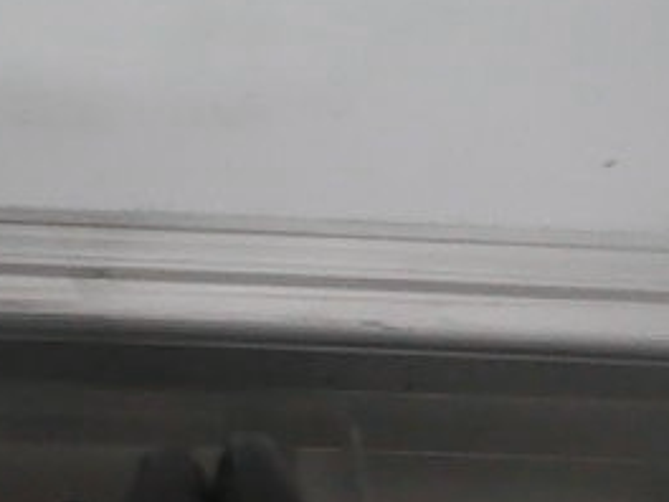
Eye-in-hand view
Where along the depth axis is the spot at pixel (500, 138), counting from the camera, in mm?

204 millimeters

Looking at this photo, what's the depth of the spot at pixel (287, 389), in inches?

8.2 inches

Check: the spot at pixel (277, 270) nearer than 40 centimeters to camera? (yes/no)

yes

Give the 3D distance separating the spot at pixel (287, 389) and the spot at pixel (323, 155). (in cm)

4.0 centimeters

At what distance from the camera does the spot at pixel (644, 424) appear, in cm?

27.7 centimeters

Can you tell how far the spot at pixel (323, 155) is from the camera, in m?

0.201 meters

